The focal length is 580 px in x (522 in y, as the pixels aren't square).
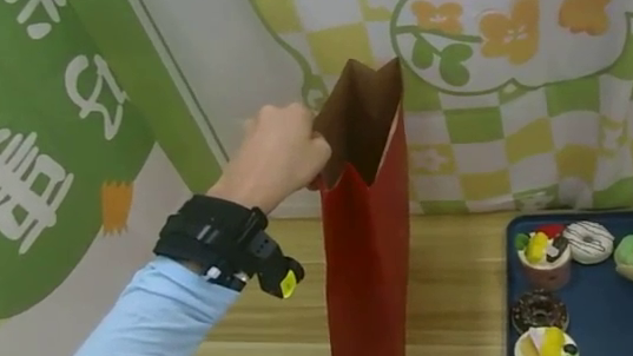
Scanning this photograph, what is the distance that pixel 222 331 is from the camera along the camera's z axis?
875 millimetres

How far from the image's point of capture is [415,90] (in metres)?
0.704

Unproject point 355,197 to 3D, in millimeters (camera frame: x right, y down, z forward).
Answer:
(33, 18, 489)

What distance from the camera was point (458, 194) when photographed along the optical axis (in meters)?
0.858

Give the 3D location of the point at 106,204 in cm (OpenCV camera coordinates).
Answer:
(-24.9, 3.2, 78.0)

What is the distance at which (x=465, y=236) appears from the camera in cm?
88.1

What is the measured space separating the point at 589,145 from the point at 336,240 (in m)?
0.428

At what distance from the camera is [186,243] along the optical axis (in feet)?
1.391

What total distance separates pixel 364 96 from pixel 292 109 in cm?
18.4

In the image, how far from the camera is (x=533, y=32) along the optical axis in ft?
1.987

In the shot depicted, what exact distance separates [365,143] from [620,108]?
0.330 m

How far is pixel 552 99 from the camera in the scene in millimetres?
709

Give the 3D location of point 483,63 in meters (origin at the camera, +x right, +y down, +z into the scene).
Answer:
(0.192, -0.146, 0.642)

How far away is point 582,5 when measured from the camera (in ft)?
1.997

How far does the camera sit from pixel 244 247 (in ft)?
1.431

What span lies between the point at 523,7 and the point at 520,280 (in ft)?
1.312
